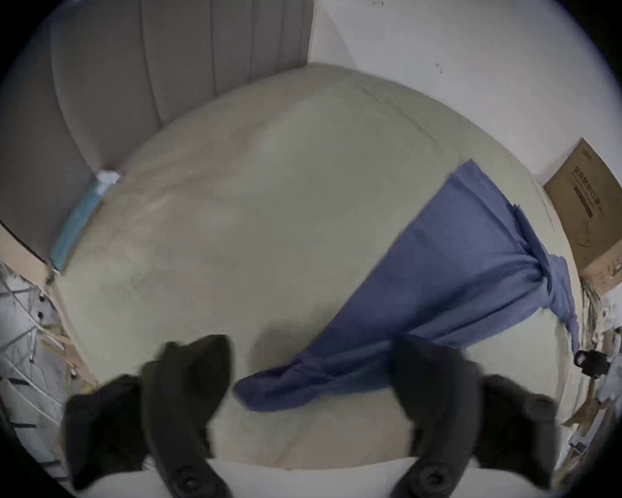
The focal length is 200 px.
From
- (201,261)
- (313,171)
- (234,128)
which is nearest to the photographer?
(201,261)

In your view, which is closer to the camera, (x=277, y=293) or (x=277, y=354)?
(x=277, y=354)

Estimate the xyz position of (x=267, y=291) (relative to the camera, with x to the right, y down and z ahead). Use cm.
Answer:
(-3.2, 3.1, 14.0)

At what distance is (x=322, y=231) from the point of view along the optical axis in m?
0.173

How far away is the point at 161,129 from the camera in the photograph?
0.256m

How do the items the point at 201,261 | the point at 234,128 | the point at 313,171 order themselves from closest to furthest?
the point at 201,261 < the point at 313,171 < the point at 234,128

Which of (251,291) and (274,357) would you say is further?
(251,291)

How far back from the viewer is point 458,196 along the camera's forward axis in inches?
8.94

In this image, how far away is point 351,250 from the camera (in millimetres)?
167

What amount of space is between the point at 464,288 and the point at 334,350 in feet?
0.506

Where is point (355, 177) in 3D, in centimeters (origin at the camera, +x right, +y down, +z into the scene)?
(5.1, -8.3, 21.7)

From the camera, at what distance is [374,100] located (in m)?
0.397

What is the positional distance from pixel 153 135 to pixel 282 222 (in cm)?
33.3

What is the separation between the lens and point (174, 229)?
15.6 centimetres

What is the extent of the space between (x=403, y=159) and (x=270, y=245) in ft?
0.785

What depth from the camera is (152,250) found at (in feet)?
0.466

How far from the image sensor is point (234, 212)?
0.564 feet

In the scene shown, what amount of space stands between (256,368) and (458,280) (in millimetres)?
206

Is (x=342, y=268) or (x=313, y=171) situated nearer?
(x=342, y=268)

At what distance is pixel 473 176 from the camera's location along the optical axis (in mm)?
258

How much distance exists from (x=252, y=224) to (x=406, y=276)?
0.474 ft

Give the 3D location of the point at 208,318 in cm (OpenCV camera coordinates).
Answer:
(-7.4, 5.0, 12.4)

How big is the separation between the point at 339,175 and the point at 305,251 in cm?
10.8
